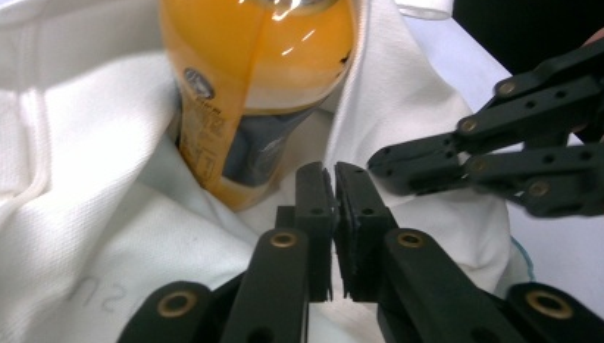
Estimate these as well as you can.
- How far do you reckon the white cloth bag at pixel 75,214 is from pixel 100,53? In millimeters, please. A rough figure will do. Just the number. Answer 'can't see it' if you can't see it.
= 64
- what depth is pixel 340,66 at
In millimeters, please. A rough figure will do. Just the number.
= 93
